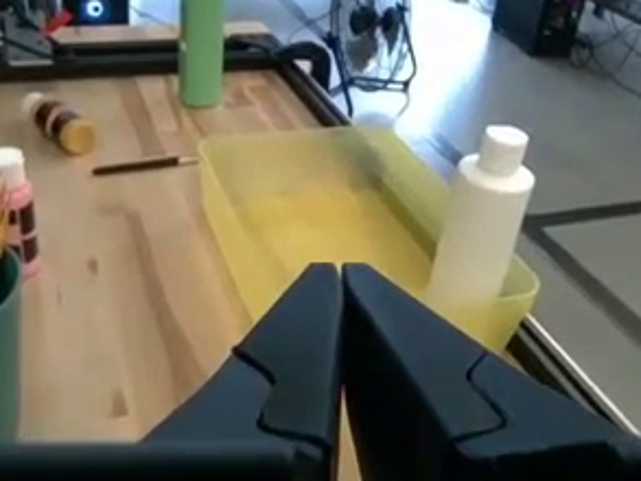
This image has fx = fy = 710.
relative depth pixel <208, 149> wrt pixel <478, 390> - 21.2 inches.
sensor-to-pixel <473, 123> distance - 111.2 inches.
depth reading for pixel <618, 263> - 84.4 inches.
